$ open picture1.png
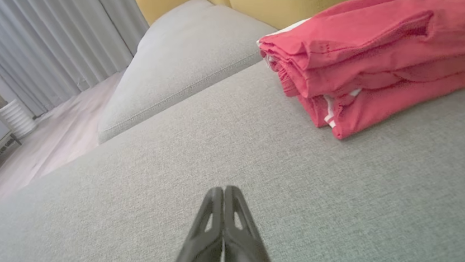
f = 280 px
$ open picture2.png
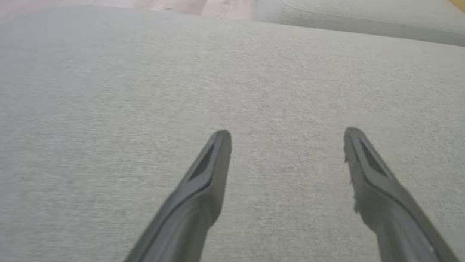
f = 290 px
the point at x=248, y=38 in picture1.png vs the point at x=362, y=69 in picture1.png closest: the point at x=362, y=69 in picture1.png
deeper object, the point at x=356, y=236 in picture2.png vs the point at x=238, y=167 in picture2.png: the point at x=238, y=167 in picture2.png
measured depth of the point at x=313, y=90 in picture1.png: 21.9 cm
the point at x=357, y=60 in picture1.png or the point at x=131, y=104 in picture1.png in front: the point at x=357, y=60 in picture1.png
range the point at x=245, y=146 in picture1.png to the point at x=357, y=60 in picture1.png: 11.5 cm
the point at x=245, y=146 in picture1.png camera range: 26.4 cm
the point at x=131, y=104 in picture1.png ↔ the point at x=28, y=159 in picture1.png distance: 208.3 cm
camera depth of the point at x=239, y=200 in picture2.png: 20.1 cm
